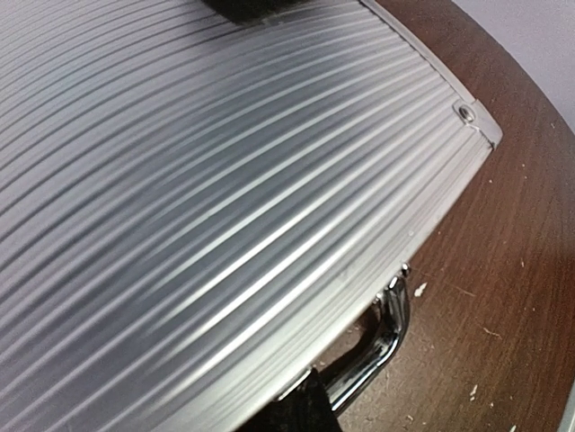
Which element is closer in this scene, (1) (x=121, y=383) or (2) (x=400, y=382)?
(1) (x=121, y=383)

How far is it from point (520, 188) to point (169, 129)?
23.2 centimetres

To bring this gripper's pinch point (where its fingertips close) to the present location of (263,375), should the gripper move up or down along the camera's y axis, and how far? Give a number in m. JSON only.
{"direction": "up", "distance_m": 0.029}

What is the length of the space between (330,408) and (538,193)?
0.24 meters

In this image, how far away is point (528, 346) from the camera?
0.14 meters

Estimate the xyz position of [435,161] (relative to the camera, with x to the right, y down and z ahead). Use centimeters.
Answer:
(3.5, -1.6, 6.9)

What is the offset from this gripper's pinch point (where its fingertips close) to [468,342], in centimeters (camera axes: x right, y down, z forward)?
(8.6, 0.6, 3.4)

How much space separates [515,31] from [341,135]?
1.367 feet

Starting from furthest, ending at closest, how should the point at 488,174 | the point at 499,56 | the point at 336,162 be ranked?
the point at 499,56 → the point at 488,174 → the point at 336,162

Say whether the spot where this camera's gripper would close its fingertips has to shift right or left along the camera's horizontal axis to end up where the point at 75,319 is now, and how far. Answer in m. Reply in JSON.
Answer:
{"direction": "left", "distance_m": 0.035}

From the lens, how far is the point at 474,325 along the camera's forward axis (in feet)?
0.43

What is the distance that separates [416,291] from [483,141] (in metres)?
0.07

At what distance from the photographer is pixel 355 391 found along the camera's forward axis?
0.341 ft

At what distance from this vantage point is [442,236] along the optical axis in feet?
0.47

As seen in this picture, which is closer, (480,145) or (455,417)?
(480,145)

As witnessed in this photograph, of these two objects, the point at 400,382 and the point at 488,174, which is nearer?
the point at 400,382

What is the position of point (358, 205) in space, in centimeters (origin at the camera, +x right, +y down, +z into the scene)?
(1.2, -0.4, 5.8)

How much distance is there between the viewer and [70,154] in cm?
4.3

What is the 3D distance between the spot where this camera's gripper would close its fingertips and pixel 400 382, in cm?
5.0

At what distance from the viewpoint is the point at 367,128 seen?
0.07 m

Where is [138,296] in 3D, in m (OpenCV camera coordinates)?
(-0.024, 0.011, 0.041)

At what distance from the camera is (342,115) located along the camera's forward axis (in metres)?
0.06

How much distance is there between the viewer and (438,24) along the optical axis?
0.23 meters

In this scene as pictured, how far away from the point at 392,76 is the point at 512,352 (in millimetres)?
163

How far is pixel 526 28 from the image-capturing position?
0.830 ft

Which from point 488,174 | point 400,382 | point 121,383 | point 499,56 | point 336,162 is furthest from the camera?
point 499,56

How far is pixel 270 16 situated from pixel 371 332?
0.378ft
